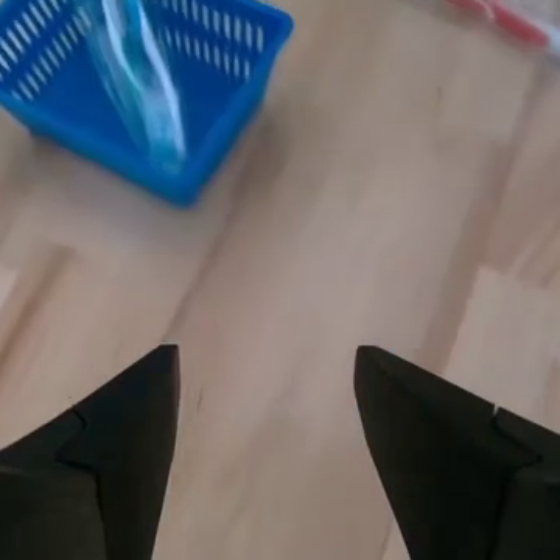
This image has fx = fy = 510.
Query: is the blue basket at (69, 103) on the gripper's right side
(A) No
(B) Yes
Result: (A)
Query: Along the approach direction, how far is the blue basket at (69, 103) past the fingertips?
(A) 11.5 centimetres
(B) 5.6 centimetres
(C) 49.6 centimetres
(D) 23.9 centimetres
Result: (D)
